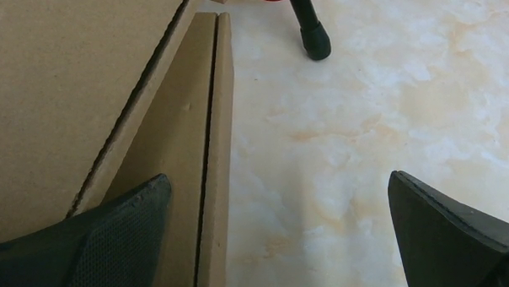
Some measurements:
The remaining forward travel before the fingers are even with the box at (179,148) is 0.014 m.
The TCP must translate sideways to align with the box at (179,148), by 0.043 m to the left.
